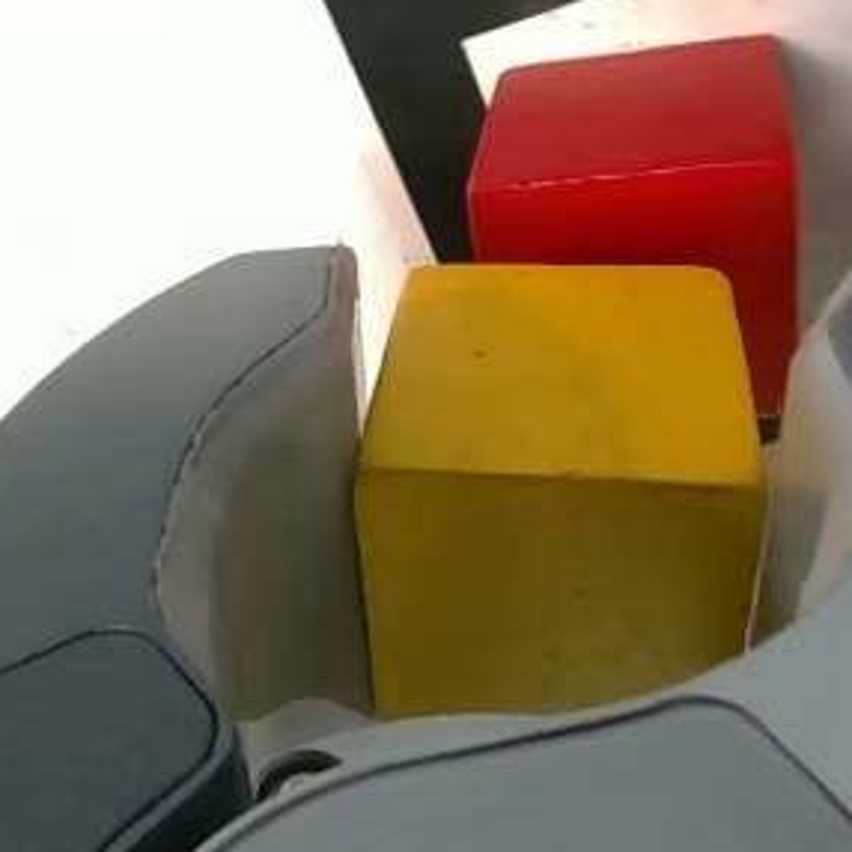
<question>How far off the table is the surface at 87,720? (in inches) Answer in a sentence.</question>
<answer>The surface at 87,720 is 5.3 in above the table.</answer>
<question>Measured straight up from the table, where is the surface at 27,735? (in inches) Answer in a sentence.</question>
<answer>The surface at 27,735 is 5.4 in above the table.</answer>
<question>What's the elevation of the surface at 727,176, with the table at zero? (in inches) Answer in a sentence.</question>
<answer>The surface at 727,176 is 1.6 in above the table.</answer>
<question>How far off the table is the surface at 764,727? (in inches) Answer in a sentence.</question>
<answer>The surface at 764,727 is 5.2 in above the table.</answer>
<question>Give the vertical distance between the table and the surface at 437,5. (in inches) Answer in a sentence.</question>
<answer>The surface at 437,5 is 0.0 in above the table.</answer>
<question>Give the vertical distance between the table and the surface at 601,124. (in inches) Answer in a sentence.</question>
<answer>Measured up from the table, the surface at 601,124 is at 1.0 in.</answer>
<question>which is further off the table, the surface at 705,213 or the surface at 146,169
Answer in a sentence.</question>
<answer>Of the surface at 705,213 and the surface at 146,169, the surface at 705,213 is higher.</answer>
